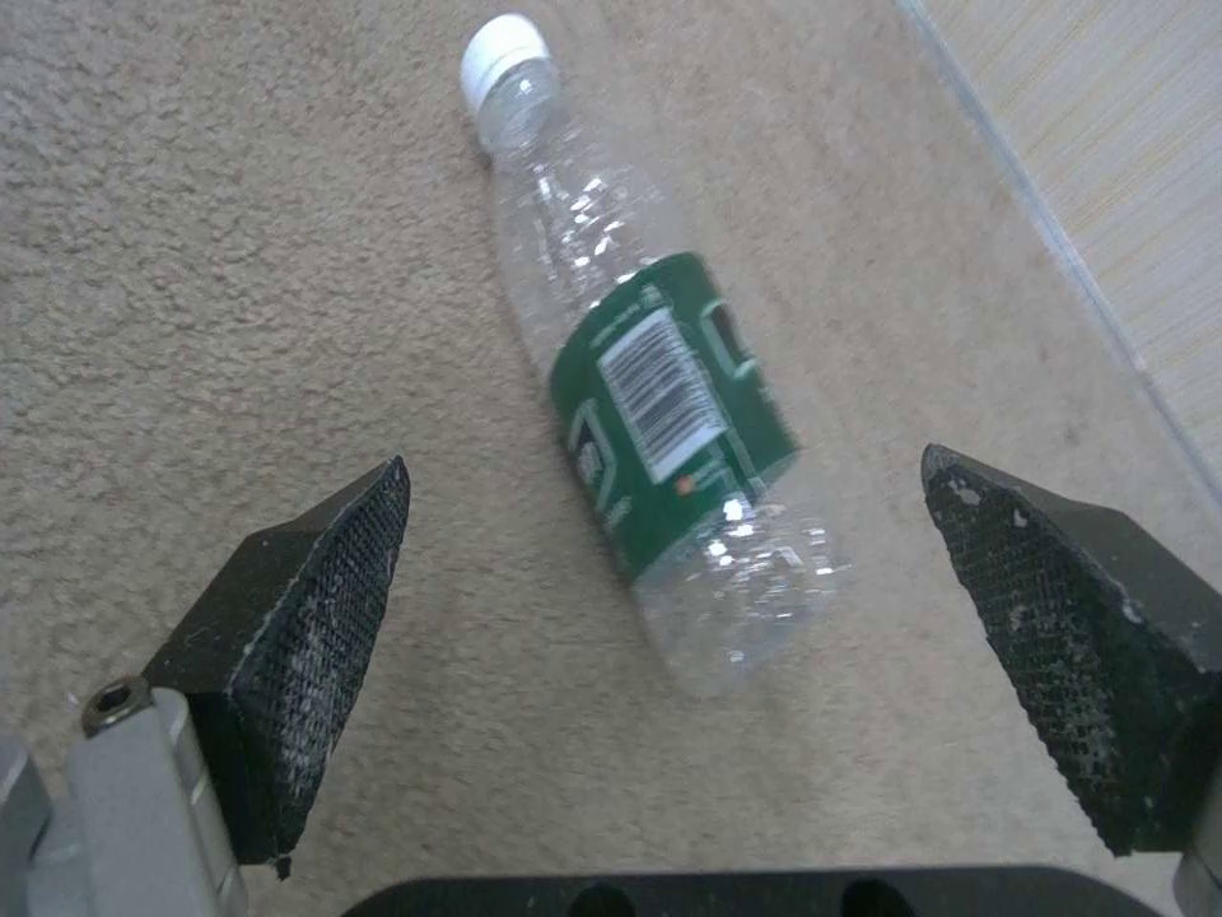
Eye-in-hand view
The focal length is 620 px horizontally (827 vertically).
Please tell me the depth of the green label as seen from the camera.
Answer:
~6.6 inches.
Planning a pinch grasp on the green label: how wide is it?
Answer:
~2.3 inches.
